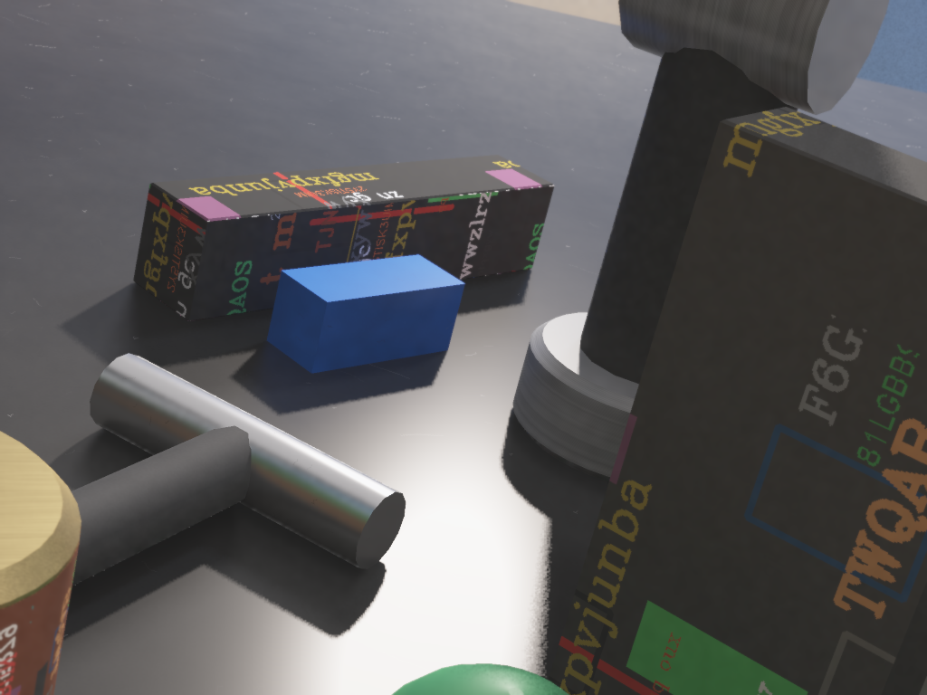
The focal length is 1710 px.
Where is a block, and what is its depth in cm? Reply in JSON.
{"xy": [364, 312], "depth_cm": 66.1}
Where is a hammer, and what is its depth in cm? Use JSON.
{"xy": [217, 475], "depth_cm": 52.7}
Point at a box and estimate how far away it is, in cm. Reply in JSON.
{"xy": [330, 222], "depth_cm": 70.4}
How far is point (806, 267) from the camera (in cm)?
41.2
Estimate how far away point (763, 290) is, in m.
0.420
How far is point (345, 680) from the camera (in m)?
0.482
